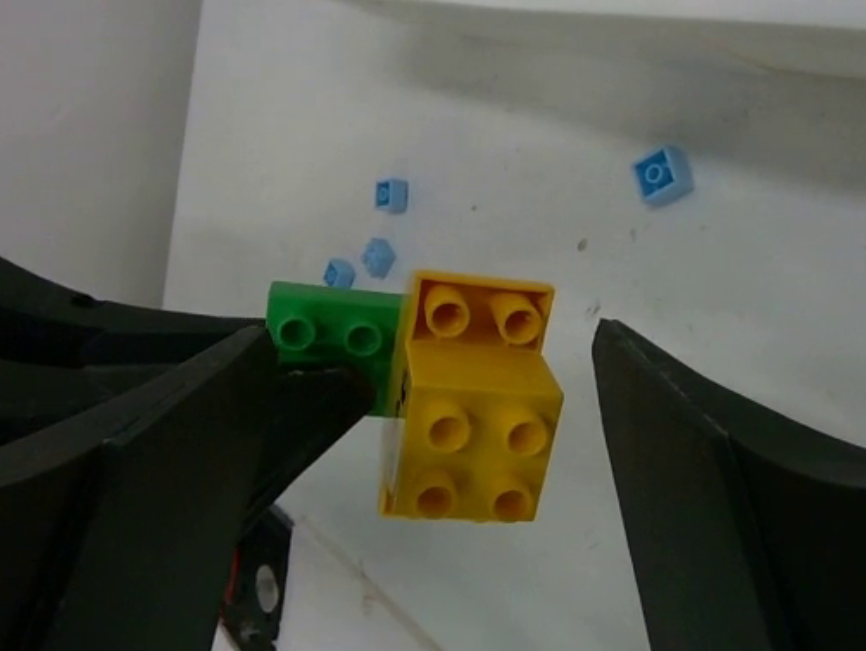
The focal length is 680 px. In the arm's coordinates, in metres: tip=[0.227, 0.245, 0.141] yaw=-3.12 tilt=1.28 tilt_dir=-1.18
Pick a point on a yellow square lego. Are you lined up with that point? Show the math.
Yellow square lego: at (478, 408)
Spot straight below the gripper: (433, 338)
Offset right in the image ≈ 0.015 m
Offset up in the image ≈ -0.014 m
Image right, in the arm's axes = (cos(yaw), sin(yaw)) = (cos(-3.12), sin(-3.12)) = (-1.000, -0.022)
Image up, in the arm's axes = (-sin(yaw), cos(yaw)) = (0.022, -1.000)
Move = offset right × image right + offset up × image up = 0.015 × (-1.000, -0.022) + (-0.014) × (0.022, -1.000) = (-0.015, 0.014) m
Target = tip + move = (0.227, 0.245) + (-0.015, 0.014) = (0.212, 0.259) m
Length of the move = √((-0.015)² + 0.014²) = 0.021 m
Lined up (within 0.02 m)? 0.021 ≥ 0.02, so no
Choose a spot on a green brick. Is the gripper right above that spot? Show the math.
Green brick: at (318, 323)
Spot straight below the gripper: (433, 338)
Offset right in the image ≈ -0.029 m
Offset up in the image ≈ 0.006 m
Image right, in the arm's axes = (cos(yaw), sin(yaw)) = (cos(-3.12), sin(-3.12)) = (-1.000, -0.022)
Image up, in the arm's axes = (-sin(yaw), cos(yaw)) = (0.022, -1.000)
Move = offset right × image right + offset up × image up = -0.029 × (-1.000, -0.022) + 0.006 × (0.022, -1.000) = (0.029, -0.005) m
Target = tip + move = (0.227, 0.245) + (0.029, -0.005) = (0.256, 0.240) m
Length of the move = √(0.029² + (-0.005)²) = 0.029 m
Lined up (within 0.02 m)? 0.029 ≥ 0.02, so no
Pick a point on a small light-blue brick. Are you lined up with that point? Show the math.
Small light-blue brick: at (663, 171)
Spot straight below the gripper: (433, 338)
Offset right in the image ≈ -0.009 m (as if seen from straight overhead; perspective puts the point's pixel right of the landing spot)
Offset up in the image ≈ 0.064 m
Image right, in the arm's axes = (cos(yaw), sin(yaw)) = (cos(-3.12), sin(-3.12)) = (-1.000, -0.022)
Image up, in the arm's axes = (-sin(yaw), cos(yaw)) = (0.022, -1.000)
Move = offset right × image right + offset up × image up = -0.009 × (-1.000, -0.022) + 0.064 × (0.022, -1.000) = (0.010, -0.064) m
Target = tip + move = (0.227, 0.245) + (0.010, -0.064) = (0.237, 0.181) m
Length of the move = √(0.010² + (-0.064)²) = 0.065 m
Lined up (within 0.02 m)? 0.065 ≥ 0.02, so no
